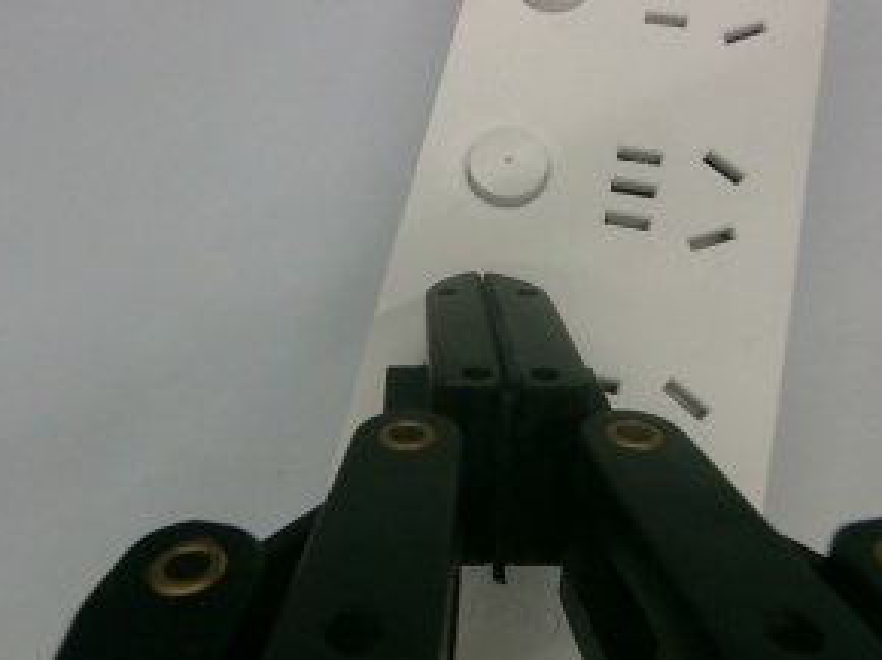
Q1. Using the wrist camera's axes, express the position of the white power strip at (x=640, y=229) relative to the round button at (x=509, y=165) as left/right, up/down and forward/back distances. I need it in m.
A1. Right by 0.022 meters, down by 0.012 meters, back by 0.003 meters

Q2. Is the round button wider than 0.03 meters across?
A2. Nope

